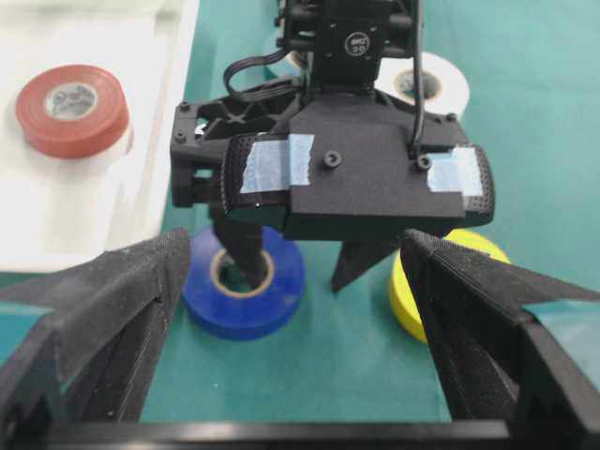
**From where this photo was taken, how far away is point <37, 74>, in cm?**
45.8cm or so.

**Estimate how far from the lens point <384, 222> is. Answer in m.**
It's 0.214m away.

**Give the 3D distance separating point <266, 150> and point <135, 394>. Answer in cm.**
They're about 11.5cm apart.

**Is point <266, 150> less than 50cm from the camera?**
Yes

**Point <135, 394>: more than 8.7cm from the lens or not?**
Yes

